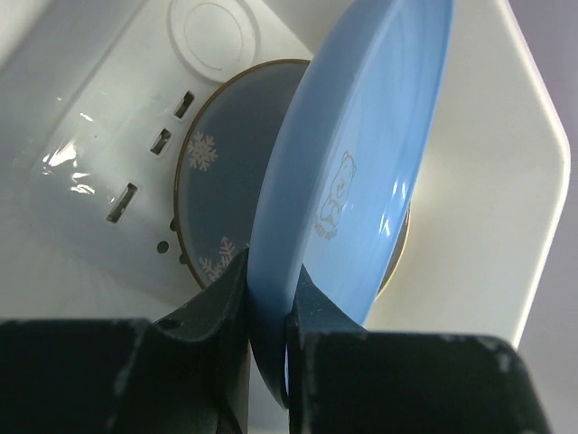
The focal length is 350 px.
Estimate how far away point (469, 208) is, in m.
0.336
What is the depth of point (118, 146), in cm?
23.0
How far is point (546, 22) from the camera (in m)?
0.252
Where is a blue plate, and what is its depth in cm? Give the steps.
Location: (229, 142)
Edges: (190, 269), (258, 65)
Apparent size = √((258 − 190)² + (269 − 65)²) = 215 px
True size ≈ 15.1 cm
Depth = focal length × true size ÷ apparent size = 350 × 15.1 ÷ 215 = 24.6 cm
